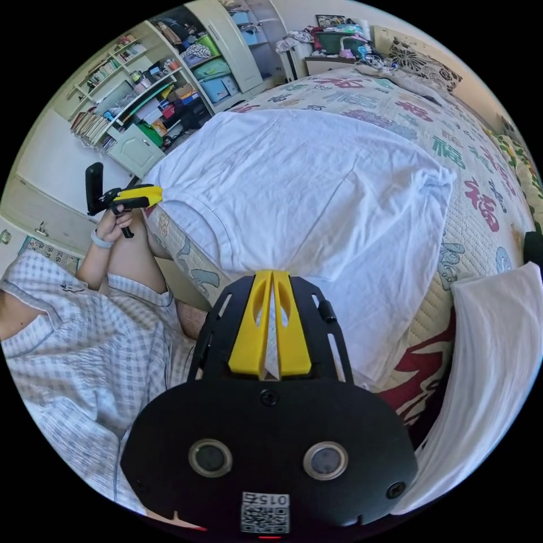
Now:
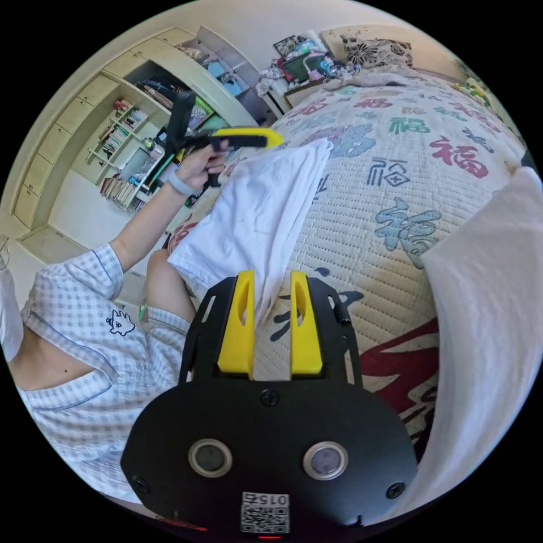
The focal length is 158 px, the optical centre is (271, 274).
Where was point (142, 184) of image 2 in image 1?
[117, 119]
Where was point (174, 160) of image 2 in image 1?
[158, 97]
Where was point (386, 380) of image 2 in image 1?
[409, 375]
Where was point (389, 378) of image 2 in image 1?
[411, 373]
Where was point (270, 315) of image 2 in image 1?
hidden
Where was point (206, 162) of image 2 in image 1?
moved
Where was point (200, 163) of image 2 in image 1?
moved
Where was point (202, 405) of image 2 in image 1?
on the gripper
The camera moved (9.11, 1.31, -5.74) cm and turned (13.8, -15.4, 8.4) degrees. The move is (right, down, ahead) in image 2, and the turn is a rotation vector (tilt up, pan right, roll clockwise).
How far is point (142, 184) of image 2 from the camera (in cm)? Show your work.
Match in image 1: (117, 119)
Lens distortion: too large to triangulate
Depth by eye ≈ 126.8 cm
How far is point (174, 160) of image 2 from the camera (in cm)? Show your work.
Match in image 1: (158, 97)
Lens distortion: too large to triangulate
Depth by eye ≈ 155.0 cm
